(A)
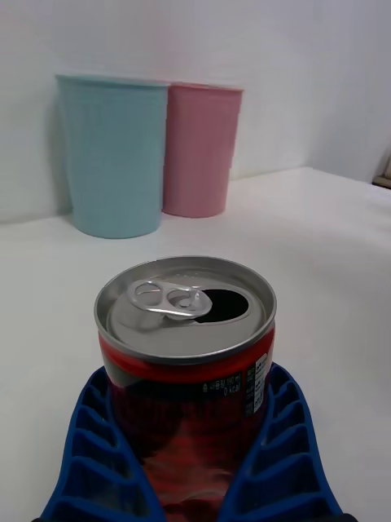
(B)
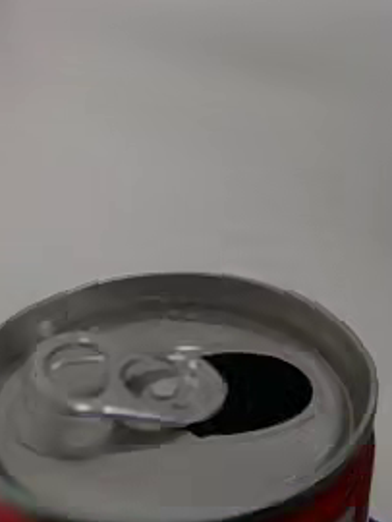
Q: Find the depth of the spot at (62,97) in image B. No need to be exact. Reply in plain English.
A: The spot at (62,97) in image B sits about 41 centimeters away.
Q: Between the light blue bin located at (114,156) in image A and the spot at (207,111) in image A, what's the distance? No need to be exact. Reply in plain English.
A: Roughly 18 centimeters in a straight line.
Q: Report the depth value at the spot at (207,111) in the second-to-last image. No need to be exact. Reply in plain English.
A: Around 52 centimeters.
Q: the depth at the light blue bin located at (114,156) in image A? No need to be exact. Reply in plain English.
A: I'd estimate 45 centimeters.
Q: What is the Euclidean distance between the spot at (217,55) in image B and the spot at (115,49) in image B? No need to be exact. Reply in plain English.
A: Close to 6 centimeters.
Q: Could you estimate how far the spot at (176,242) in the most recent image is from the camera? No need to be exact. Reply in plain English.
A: About 30 centimeters.
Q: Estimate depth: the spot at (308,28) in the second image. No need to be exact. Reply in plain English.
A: Roughly 51 centimeters from the viewpoint.
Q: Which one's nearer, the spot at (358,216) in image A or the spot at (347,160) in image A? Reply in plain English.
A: Should be the spot at (358,216) in image A.
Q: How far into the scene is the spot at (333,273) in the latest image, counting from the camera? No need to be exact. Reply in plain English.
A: Looks like 29 centimeters.
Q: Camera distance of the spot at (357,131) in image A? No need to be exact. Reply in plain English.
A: It's 122 centimeters away.
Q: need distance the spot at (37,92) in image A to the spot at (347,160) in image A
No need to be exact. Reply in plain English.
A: The distance is about 118 centimeters.
